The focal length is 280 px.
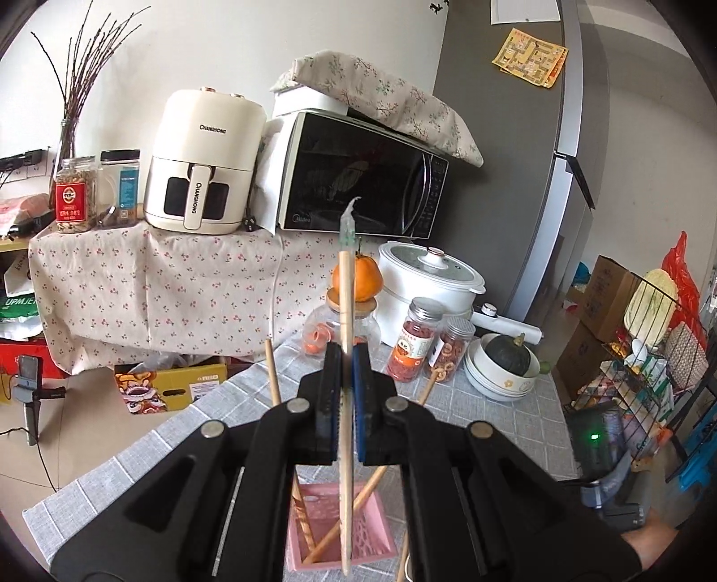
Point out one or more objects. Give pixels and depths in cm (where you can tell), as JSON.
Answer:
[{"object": "pale chopstick", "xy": [344, 287]}, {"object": "pink perforated holder", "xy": [366, 529]}, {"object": "white cooker", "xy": [426, 282], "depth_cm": 46.5}]

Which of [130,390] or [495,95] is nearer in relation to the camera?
[130,390]

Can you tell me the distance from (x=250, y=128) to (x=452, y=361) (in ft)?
1.951

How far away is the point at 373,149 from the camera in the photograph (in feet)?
1.810

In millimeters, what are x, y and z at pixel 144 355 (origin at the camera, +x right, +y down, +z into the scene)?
(-432, 158, 458)

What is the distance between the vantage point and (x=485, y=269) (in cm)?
79.9

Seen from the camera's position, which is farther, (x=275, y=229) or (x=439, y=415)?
(x=275, y=229)

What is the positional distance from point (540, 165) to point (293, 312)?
0.807 metres

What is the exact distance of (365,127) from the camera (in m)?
0.513

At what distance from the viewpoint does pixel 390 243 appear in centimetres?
62.0

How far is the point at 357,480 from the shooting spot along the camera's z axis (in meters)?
0.268

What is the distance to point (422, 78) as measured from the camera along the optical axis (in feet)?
2.755

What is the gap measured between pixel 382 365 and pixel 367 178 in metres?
0.398

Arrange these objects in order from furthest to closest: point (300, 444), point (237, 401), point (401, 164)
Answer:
1. point (401, 164)
2. point (237, 401)
3. point (300, 444)

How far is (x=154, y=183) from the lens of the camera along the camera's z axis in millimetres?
418

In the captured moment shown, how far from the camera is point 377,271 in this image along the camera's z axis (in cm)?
42.4

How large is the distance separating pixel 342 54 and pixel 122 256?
0.567 m

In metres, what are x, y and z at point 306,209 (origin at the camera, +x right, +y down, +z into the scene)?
(-0.080, -0.146, 0.538)
